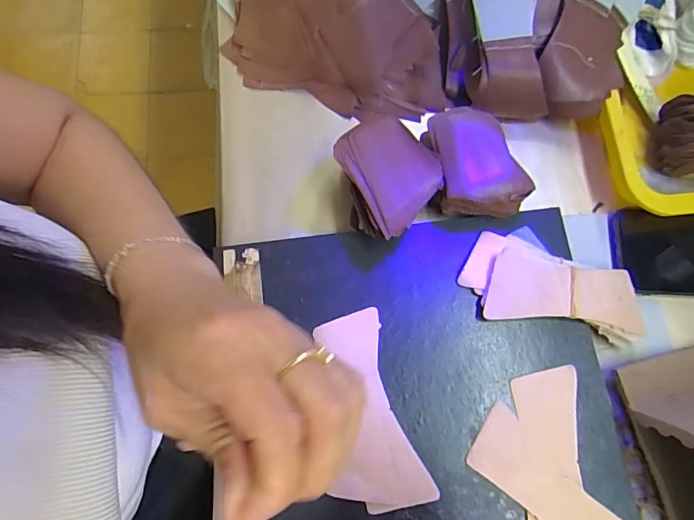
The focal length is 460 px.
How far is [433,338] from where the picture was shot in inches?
14.96

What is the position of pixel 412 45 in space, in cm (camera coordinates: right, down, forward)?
(6.2, -20.3, 43.6)

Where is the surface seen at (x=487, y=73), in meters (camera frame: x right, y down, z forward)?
(0.126, -0.168, 0.413)

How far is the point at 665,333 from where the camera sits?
0.406m

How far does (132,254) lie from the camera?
23.7cm

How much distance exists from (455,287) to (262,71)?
278 mm

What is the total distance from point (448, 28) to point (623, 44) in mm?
161

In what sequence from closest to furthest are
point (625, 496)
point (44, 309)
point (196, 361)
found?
point (196, 361), point (44, 309), point (625, 496)

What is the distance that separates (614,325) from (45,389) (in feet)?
1.293

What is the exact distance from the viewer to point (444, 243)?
1.280ft

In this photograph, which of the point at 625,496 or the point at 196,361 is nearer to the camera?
the point at 196,361

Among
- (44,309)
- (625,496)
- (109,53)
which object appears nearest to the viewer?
(44,309)

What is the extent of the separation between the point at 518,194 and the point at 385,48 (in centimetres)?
18.9

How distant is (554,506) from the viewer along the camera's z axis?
1.130ft

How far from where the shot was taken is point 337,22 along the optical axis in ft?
1.405

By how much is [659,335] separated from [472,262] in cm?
18.2

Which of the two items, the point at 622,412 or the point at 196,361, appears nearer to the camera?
the point at 196,361

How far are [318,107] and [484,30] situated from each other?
6.47 inches

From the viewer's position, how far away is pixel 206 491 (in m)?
0.428

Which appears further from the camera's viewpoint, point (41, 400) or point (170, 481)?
point (170, 481)

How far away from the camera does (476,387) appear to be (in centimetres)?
37.0

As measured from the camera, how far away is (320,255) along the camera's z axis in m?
0.390

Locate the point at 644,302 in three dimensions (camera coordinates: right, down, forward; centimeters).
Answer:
(26.8, 3.8, 41.4)
